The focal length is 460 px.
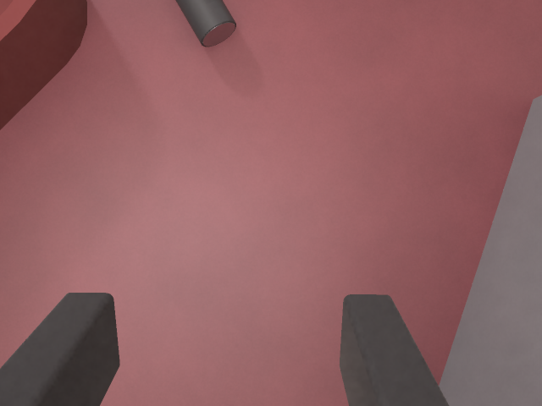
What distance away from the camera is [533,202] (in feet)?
0.606

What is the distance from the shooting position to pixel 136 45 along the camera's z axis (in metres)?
0.215

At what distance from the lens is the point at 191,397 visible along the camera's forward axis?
203 mm

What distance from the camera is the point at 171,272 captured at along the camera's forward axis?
0.680 feet

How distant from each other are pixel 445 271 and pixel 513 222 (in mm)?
36

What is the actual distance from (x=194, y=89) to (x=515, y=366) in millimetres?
172

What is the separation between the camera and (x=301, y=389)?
0.205m

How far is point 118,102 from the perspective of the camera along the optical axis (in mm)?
212

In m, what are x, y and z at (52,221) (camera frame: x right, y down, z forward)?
(-0.099, 0.008, 0.208)

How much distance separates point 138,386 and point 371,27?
0.645 feet

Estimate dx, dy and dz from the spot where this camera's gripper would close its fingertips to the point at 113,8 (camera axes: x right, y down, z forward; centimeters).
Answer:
(-6.2, -12.7, 8.8)

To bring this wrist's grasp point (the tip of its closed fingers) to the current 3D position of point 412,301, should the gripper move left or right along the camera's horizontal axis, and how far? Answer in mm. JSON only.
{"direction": "right", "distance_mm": 76}

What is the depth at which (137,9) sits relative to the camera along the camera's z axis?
0.216m

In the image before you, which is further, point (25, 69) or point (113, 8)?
point (113, 8)

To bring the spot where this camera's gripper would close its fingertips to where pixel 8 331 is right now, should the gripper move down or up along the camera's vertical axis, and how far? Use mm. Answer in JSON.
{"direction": "down", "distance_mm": 22}

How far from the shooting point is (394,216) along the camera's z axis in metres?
0.212

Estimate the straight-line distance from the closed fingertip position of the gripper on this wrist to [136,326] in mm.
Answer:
94

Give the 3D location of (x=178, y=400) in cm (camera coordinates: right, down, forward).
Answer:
(-4.1, 8.7, 20.3)

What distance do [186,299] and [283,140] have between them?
8.5 cm

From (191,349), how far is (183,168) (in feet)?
0.268

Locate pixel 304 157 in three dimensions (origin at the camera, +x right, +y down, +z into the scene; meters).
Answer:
(0.015, -0.021, 0.213)

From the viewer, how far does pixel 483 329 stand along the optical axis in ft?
0.613

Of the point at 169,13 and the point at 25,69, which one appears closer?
the point at 25,69

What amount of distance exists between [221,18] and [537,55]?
0.493ft
